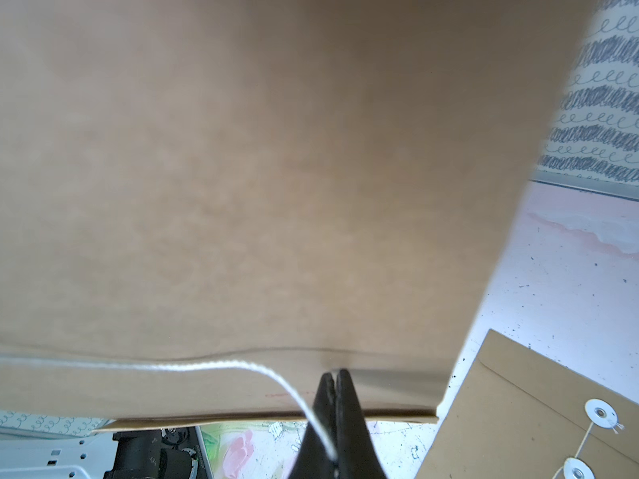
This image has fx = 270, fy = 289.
What's the depth to the point at <592, 42> (centimeters)? Return JSON.
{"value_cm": 29.8}
From where this photo was taken, how far away is the point at <568, 204> (centimeters)? Return JSON.
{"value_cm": 39.6}
I'm trying to figure out if the point at <535, 275> or the point at <572, 438> is closer to the camera. Which? Return JSON.
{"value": "point at <572, 438>"}
Estimate how far from the lens the point at <600, 57> is. Answer in centimeters. Return JSON.
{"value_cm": 30.3}
